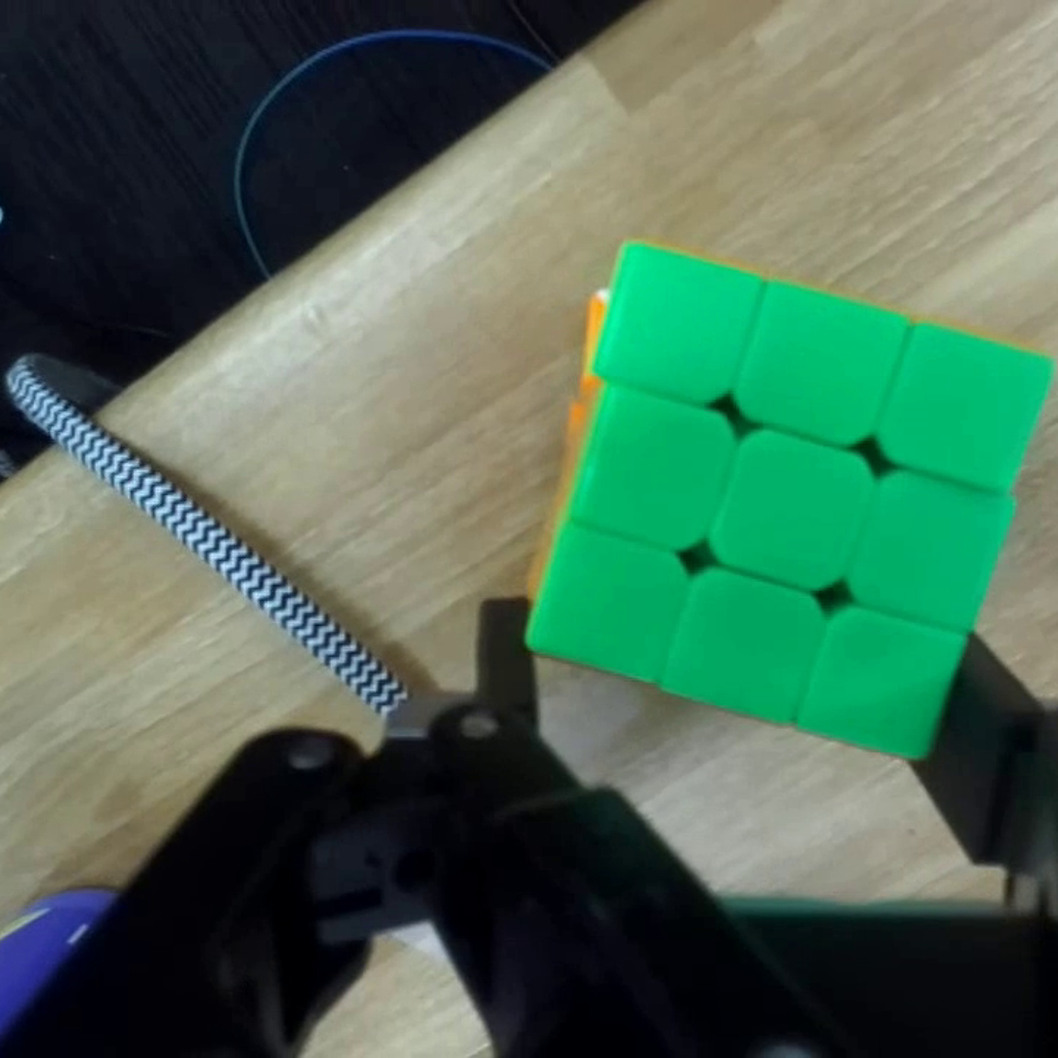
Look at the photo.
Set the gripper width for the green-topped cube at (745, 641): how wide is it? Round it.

2 cm

